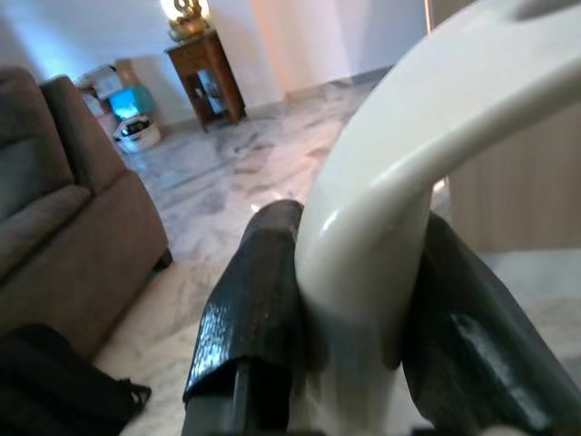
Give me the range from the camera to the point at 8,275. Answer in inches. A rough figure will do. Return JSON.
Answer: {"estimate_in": 36}
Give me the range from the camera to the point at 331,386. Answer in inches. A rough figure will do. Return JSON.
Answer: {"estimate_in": 3}
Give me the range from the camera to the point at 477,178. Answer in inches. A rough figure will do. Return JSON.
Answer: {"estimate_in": 36}
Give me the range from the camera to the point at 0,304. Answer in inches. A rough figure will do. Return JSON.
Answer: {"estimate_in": 35}
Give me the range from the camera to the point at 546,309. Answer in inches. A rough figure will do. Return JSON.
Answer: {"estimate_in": 35}
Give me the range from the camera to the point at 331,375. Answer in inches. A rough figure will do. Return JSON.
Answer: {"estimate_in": 3}
